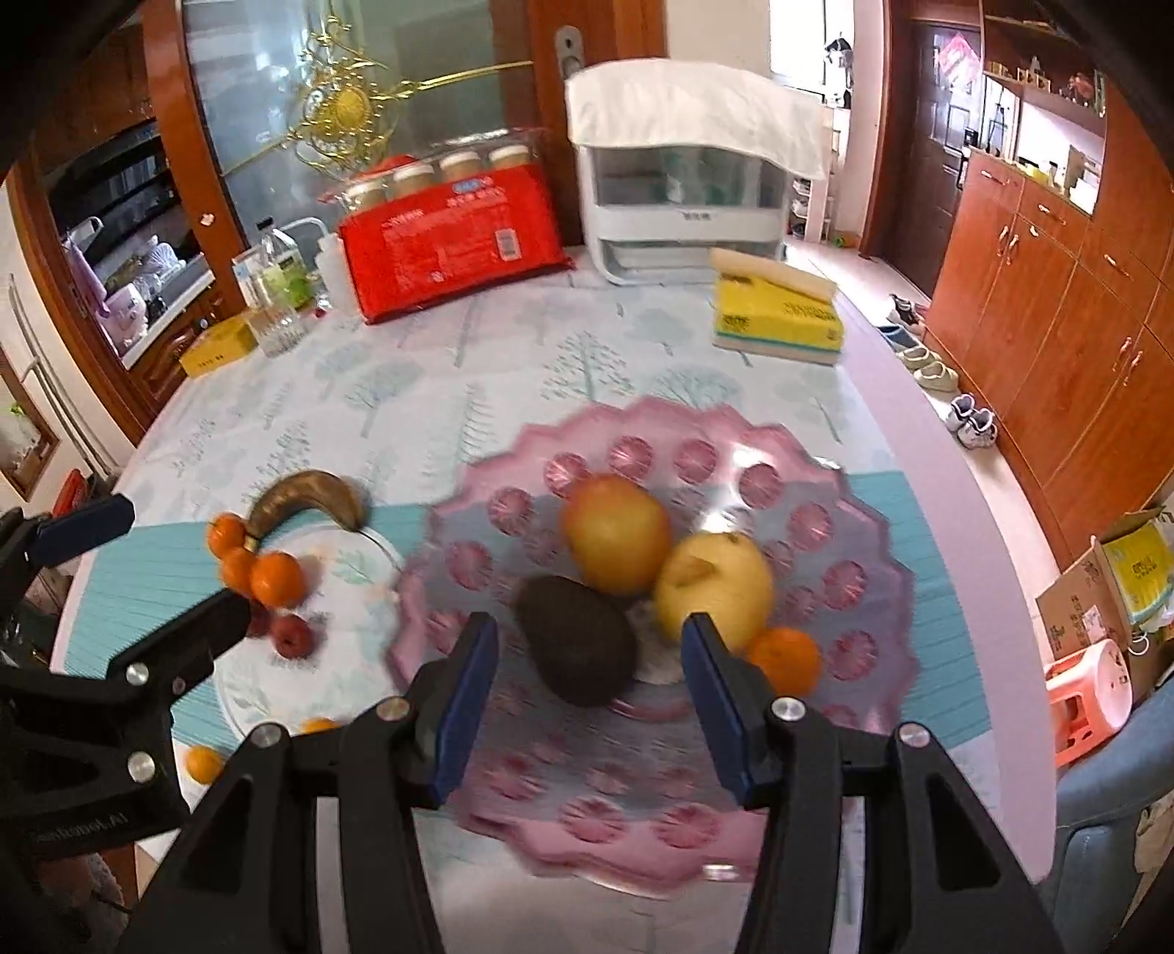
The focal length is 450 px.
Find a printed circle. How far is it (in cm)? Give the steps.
Position in the image: (695, 461)
Edges: (688, 483), (702, 440)
Span in the image = √((702 − 688)² + (483 − 440)²) = 45 px
Real span ≈ 3.0 cm
Distance from the camera = focal length × real span ÷ span in the image = 450 × 3.0 ÷ 45 = 30.0 cm
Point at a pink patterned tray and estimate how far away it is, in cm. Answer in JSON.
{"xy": [617, 796], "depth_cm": 18.0}
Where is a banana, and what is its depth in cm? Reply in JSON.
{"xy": [312, 488], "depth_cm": 32.2}
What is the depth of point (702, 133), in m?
0.332
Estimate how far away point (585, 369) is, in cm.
42.0
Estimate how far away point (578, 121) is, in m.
0.331
